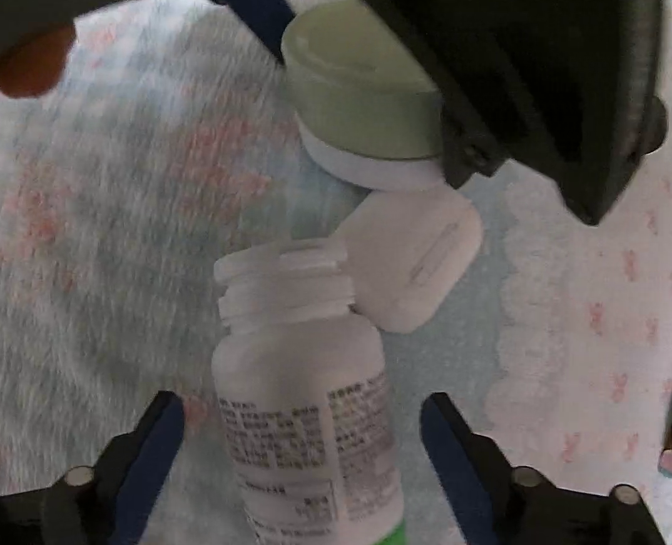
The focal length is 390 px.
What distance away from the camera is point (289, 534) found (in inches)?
3.46

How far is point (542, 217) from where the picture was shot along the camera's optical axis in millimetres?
142

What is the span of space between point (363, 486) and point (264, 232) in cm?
8.4

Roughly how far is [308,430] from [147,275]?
0.07 metres

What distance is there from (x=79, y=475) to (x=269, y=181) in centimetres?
10.8

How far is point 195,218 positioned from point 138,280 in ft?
0.10

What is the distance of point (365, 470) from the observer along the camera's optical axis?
0.305ft

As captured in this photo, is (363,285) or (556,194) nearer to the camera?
(363,285)

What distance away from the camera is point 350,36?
0.328 ft

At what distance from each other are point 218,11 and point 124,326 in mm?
147

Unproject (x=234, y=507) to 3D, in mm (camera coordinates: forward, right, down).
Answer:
(108, -33, 79)

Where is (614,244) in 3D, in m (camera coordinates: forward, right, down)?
(0.146, 0.132, -0.015)

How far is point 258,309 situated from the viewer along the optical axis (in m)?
0.10

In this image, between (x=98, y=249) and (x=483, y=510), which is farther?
(x=98, y=249)

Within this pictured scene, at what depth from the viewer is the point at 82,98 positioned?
130 mm

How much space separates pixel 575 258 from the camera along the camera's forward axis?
0.14 meters

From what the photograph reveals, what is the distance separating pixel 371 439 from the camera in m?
0.10

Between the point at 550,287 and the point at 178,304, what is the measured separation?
0.14 meters

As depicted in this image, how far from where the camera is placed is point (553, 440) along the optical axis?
12.5 cm

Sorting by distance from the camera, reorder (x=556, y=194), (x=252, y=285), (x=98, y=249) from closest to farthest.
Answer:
(x=252, y=285) → (x=98, y=249) → (x=556, y=194)

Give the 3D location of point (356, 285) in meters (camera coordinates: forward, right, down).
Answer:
(0.123, 0.007, 0.004)

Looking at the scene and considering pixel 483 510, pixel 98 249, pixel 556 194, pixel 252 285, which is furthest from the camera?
pixel 556 194
